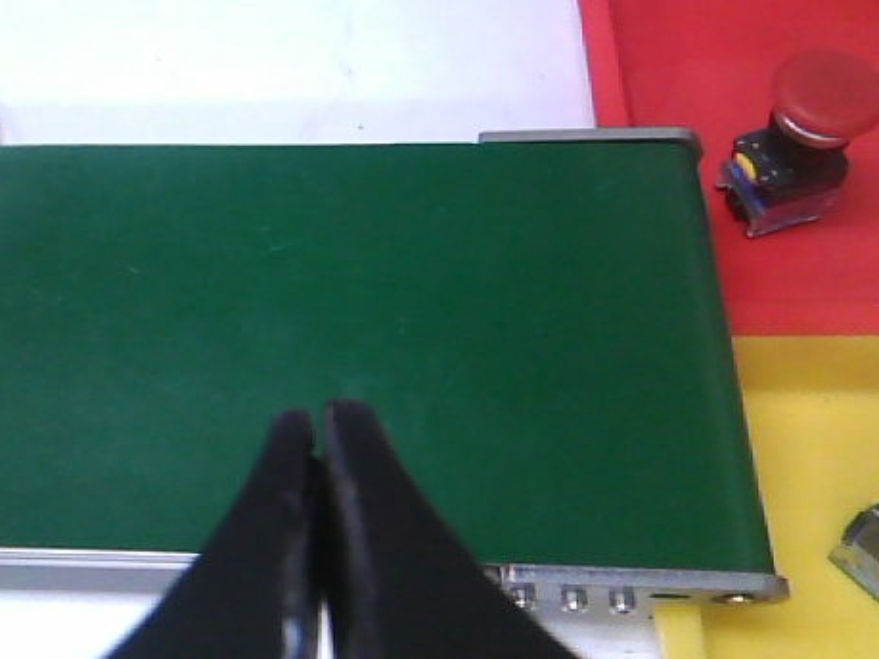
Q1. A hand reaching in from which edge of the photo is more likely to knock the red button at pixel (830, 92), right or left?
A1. Right

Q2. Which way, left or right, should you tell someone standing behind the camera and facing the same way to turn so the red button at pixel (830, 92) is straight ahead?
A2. Right

